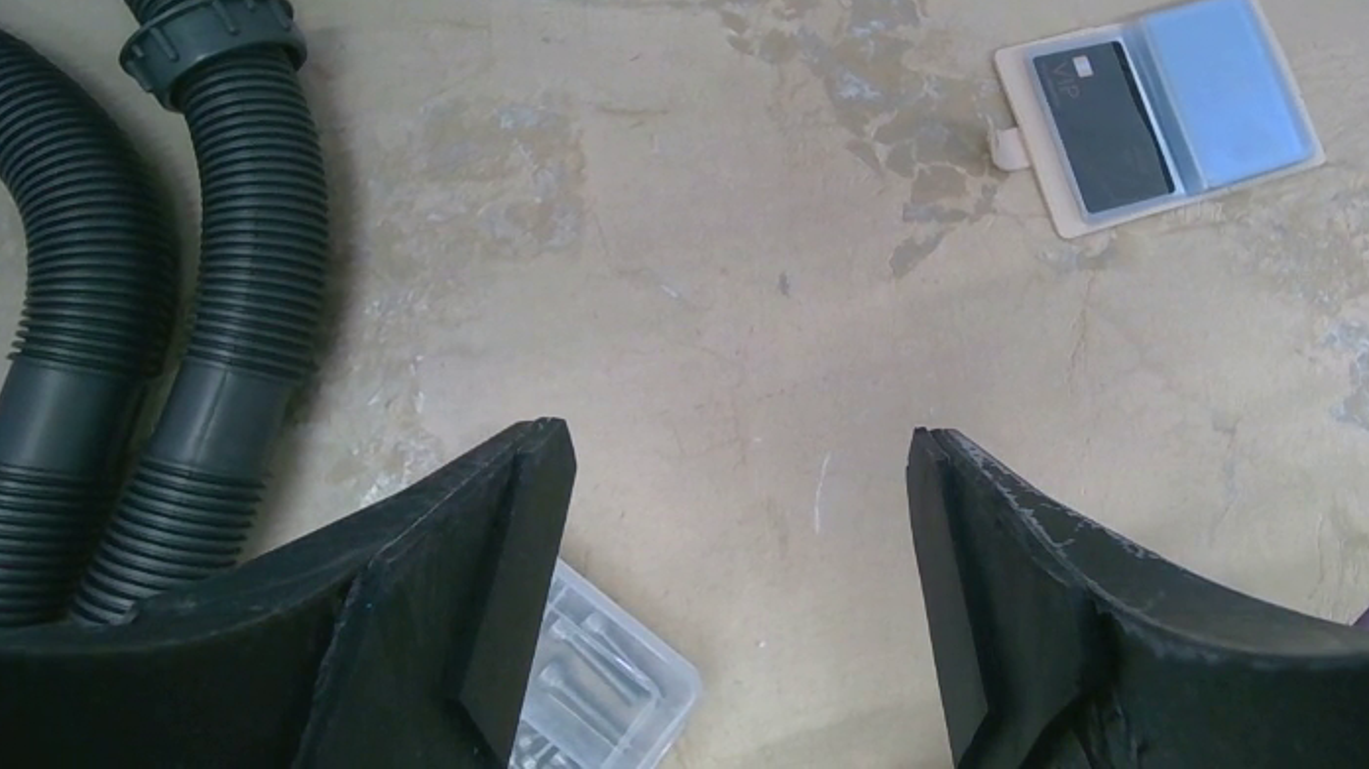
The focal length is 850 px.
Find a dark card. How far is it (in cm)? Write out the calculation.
Position in the image: (1120, 170)
Edge pixels: (1077, 50), (1131, 203)
Size in the image = √((1131 - 1077)² + (203 - 50)²) = 162 px
Physical size ≈ 8.4 cm
Depth = focal length × physical size / size in the image = 850 × 8.4 / 162 = 44.1 cm
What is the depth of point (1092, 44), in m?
0.44
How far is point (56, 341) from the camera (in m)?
0.31
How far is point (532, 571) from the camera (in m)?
0.13
